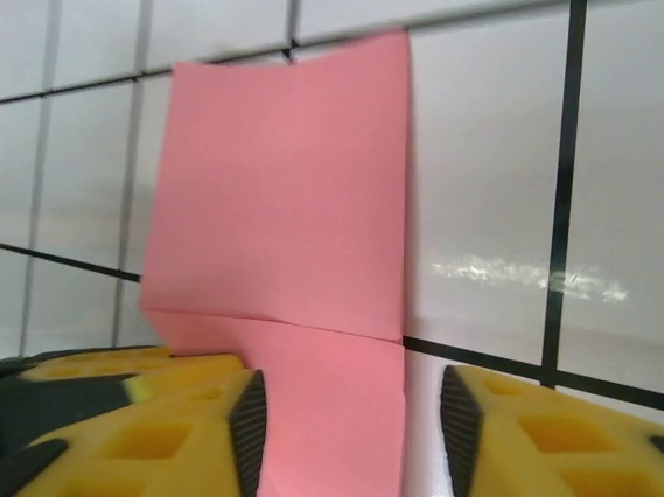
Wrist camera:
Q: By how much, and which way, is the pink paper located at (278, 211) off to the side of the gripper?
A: left 2.7 centimetres
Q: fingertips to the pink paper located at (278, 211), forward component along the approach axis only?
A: 9.0 centimetres
